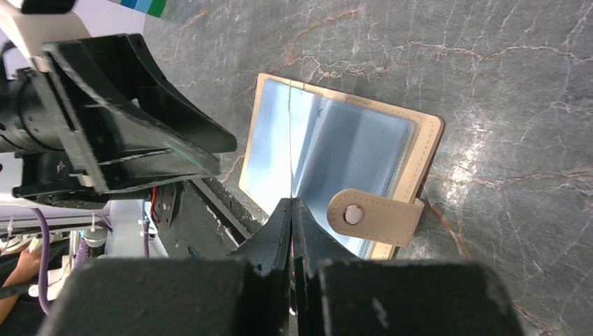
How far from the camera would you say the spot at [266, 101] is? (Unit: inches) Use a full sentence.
The spot at [266, 101] sits 9.6 in from the camera.
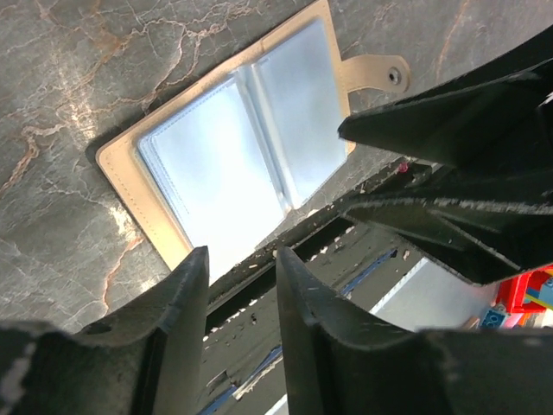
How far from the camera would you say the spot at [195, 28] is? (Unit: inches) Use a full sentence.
The spot at [195, 28] sits 6.5 in from the camera.
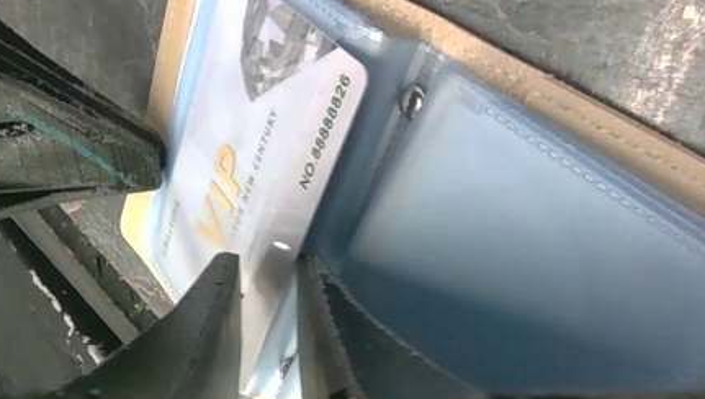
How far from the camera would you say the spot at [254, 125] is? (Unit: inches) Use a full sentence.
The spot at [254, 125] sits 6.0 in from the camera.
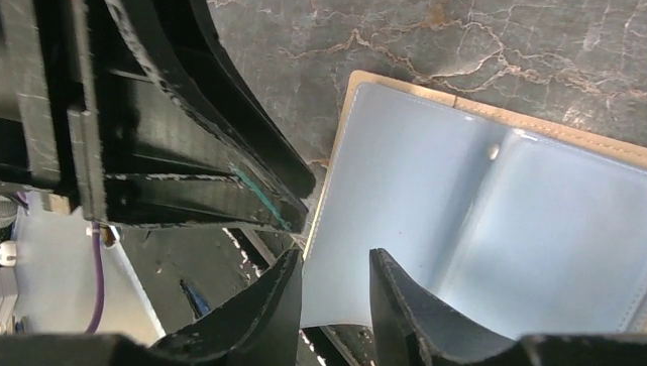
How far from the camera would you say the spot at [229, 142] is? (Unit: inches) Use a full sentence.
The spot at [229, 142] sits 6.5 in from the camera.
